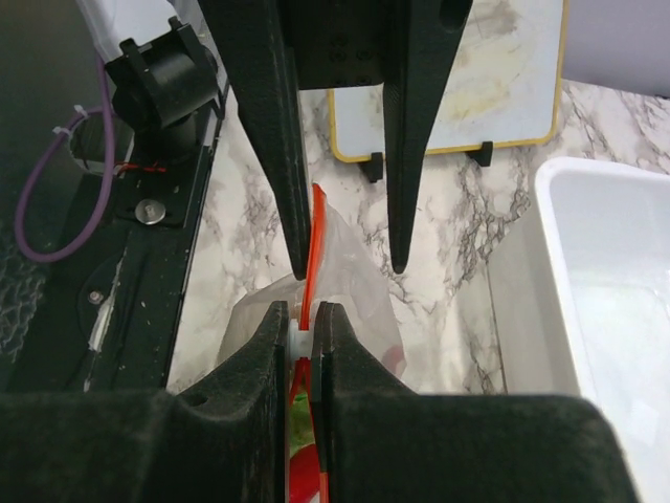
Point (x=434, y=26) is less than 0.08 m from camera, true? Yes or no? no
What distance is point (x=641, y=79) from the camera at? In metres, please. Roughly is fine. Depth: 0.74 m.
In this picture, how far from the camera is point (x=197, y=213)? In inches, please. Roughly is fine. It's about 19 in away.
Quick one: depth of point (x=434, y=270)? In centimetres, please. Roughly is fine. 50 cm, roughly.
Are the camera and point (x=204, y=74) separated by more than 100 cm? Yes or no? no
